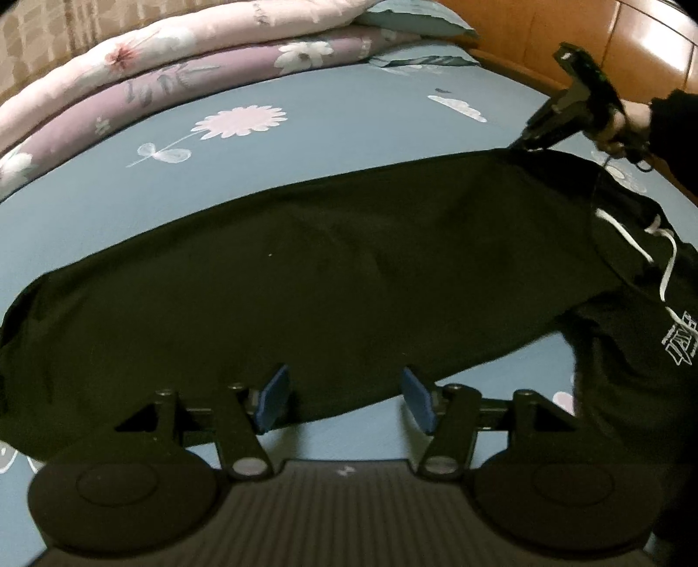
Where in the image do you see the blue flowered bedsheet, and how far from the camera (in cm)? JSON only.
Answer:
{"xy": [349, 131], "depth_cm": 41.9}

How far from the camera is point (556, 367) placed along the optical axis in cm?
20.9

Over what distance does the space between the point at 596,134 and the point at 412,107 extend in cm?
32.7

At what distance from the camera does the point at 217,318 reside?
220mm

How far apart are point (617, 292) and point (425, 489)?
11.40 inches

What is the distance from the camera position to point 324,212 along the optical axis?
0.291 meters

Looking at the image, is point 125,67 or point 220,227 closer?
point 220,227

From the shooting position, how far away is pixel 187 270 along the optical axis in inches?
9.65

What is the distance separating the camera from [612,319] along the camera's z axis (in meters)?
0.195

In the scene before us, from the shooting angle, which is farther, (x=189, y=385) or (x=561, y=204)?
(x=561, y=204)

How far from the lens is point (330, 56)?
25.97 inches

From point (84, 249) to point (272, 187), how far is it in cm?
22.5

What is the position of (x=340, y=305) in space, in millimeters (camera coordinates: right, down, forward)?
(-4, 7, 232)

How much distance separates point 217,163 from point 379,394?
1.095 feet

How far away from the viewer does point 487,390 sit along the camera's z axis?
19.9 cm

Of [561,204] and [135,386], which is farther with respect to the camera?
[561,204]

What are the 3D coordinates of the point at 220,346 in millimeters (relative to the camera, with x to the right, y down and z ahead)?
(-84, 35, 207)

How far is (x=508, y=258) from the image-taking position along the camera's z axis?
26.1cm

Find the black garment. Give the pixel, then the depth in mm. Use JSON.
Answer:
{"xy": [332, 271], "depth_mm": 250}
